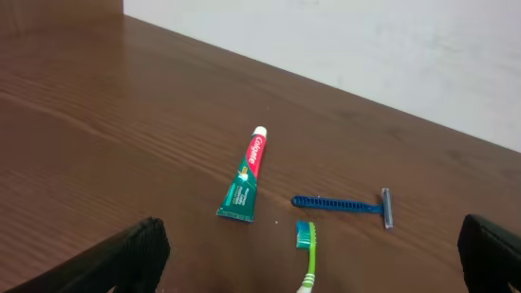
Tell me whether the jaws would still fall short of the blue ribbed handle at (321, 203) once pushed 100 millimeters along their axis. yep
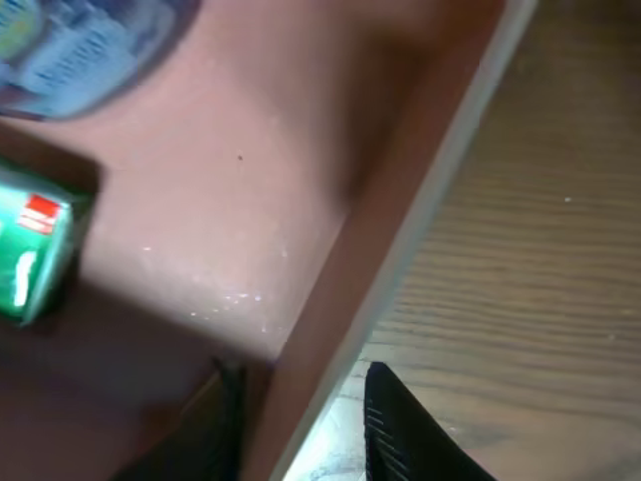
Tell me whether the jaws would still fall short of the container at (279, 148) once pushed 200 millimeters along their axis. nope
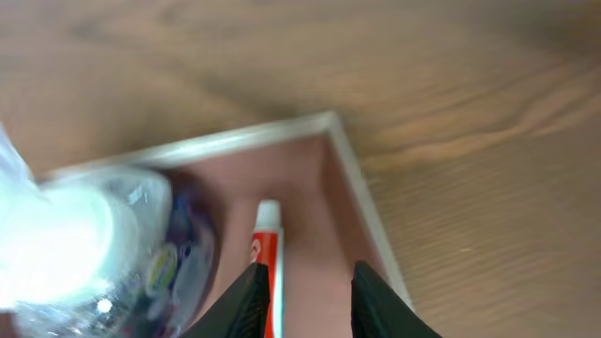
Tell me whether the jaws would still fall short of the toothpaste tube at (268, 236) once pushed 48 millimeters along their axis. yep
